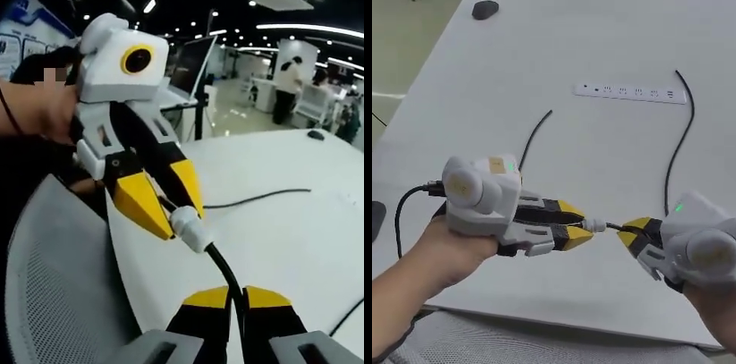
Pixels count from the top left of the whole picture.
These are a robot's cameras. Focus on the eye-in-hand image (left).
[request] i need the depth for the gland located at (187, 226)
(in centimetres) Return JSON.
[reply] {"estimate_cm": 11.7}
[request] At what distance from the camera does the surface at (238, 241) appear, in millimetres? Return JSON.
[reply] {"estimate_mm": 323}
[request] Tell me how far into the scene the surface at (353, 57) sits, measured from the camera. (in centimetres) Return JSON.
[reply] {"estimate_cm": 280.8}
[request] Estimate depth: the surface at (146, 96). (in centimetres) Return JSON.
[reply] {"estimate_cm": 17.2}
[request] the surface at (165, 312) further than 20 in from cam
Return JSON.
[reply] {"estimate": false}
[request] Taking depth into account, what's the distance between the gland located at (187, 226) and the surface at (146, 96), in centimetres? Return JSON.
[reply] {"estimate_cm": 13.1}
